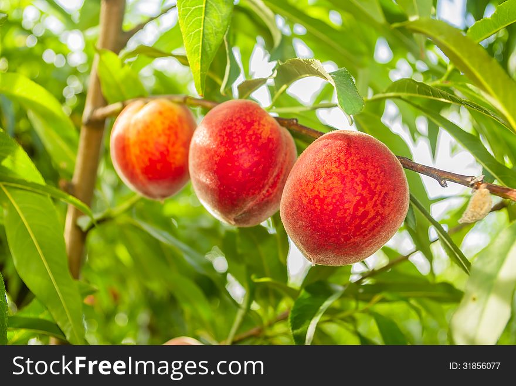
Q1. Can you tell me which is farther away, the twig at (139, 28) or the narrow green leaf at (431, 94)?
A1. That's the twig.

Q2. Compare the depth of the point at (265, 198) and the peach at (344, 198); which is closer to the camera?
A2. That's the peach at (344, 198).

Q3. what is distance between the twig at (139, 28) and the peach at (344, 198)
[inches]
A3. Roughly 11.5 inches.

Q4. Give me the range from the camera to the point at (355, 251). [inches]
A4. The camera is 16.0 inches from the point at (355, 251).

Q5. Kindly provide the distance between the point at (355, 251) and the narrow green leaf at (431, 94). [inches]
A5. Close to 3.9 inches.

Q6. camera to the point at (479, 307) distance pls
[inches]
A6. Its depth is about 14.8 inches.

Q7. How far off is the point at (357, 149) from whoever took this picture? [inches]
A7. About 15.7 inches.

